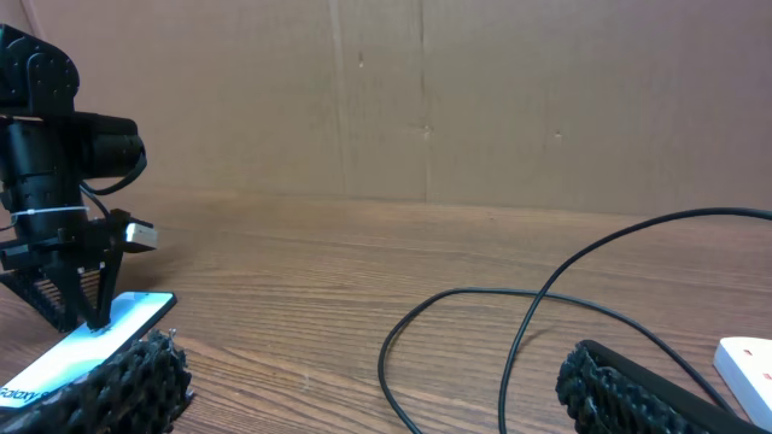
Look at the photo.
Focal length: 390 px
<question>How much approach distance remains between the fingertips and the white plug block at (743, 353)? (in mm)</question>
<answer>148 mm</answer>
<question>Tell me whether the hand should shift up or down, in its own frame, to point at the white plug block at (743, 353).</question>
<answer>down</answer>
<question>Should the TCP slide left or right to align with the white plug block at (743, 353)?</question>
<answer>right</answer>
